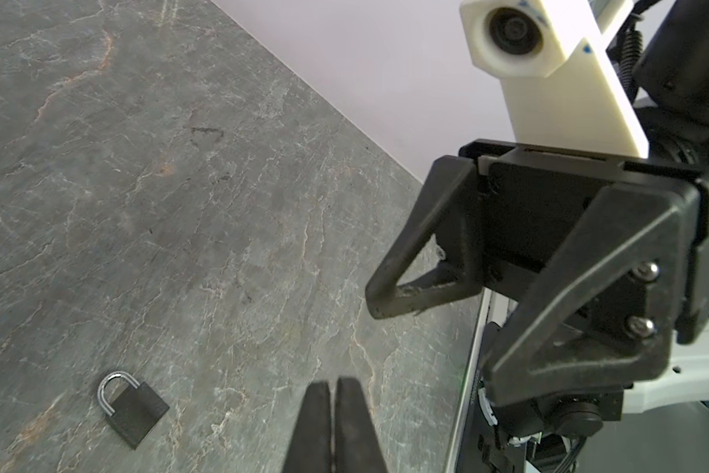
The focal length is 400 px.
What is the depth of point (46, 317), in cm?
30.9
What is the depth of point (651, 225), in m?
0.12
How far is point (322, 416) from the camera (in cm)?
7.9
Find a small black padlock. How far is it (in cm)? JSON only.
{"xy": [136, 409], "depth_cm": 29.2}
